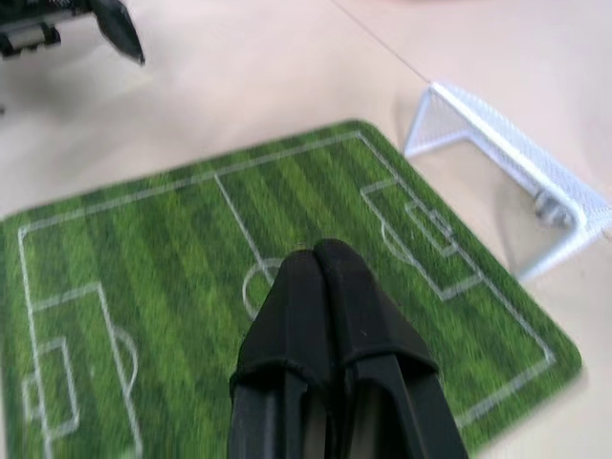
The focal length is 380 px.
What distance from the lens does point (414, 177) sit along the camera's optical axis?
24.7cm

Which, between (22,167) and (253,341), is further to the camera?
(22,167)

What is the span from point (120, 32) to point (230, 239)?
0.488 feet

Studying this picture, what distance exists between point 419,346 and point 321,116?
0.240 m

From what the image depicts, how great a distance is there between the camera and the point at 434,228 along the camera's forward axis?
8.76 inches

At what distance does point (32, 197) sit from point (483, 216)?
266 mm

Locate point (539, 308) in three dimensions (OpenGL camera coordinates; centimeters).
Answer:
(12.4, -4.1, -19.4)

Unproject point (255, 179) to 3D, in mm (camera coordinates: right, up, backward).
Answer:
(-28, 31, -235)

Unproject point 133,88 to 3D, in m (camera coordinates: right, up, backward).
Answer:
(-0.126, 0.106, -0.282)

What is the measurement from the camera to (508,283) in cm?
20.2

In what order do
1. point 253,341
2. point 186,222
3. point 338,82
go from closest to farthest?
point 253,341 → point 186,222 → point 338,82

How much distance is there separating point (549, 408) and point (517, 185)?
0.144 metres

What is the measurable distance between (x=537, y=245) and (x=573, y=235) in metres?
0.037

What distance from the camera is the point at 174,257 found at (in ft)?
0.640

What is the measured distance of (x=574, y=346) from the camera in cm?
18.3

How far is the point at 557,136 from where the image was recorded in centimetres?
29.8

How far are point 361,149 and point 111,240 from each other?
16.5cm

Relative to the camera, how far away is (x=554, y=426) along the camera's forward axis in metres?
0.162

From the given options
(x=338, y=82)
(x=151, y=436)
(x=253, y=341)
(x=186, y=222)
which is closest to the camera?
(x=253, y=341)

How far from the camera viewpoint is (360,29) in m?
0.365

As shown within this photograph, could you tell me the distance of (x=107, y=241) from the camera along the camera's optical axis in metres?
0.197

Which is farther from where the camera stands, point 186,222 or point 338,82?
point 338,82
